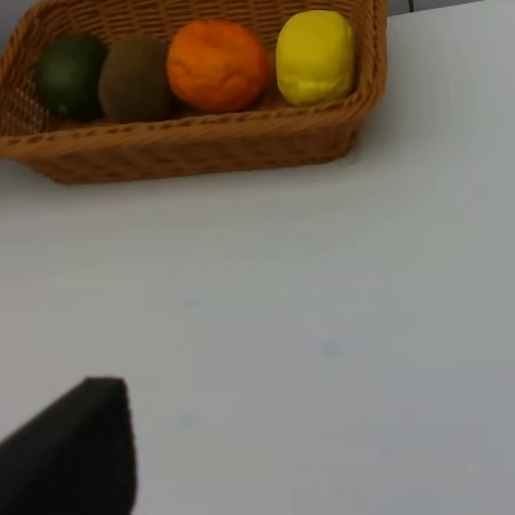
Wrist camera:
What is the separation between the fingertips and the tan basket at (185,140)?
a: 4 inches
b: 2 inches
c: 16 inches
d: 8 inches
c
